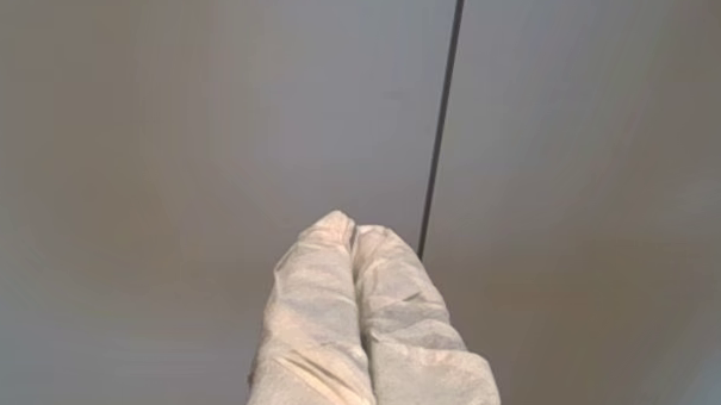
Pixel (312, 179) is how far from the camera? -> Around 487 mm
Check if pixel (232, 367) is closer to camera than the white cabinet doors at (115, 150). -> No
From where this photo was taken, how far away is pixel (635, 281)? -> Around 534 mm
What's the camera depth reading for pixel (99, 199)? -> Around 508 mm
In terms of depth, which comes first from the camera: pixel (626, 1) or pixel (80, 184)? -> Pixel (626, 1)
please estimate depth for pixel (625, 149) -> Around 470 mm
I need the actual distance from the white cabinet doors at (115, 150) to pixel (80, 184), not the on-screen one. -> Around 40 mm
